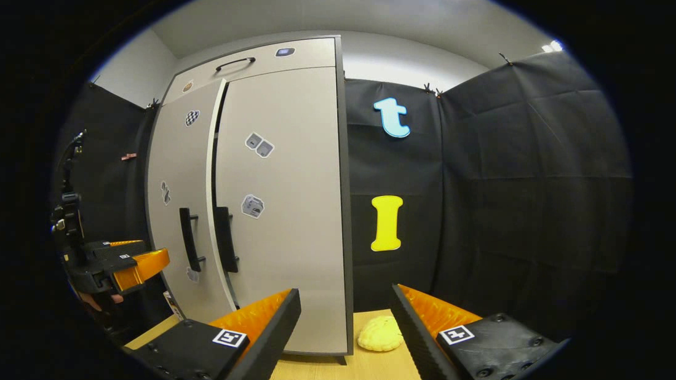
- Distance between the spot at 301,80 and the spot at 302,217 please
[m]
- Around 0.326 m.
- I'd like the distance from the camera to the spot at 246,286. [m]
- Around 0.337 m.
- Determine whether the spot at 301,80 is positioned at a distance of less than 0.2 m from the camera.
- No.
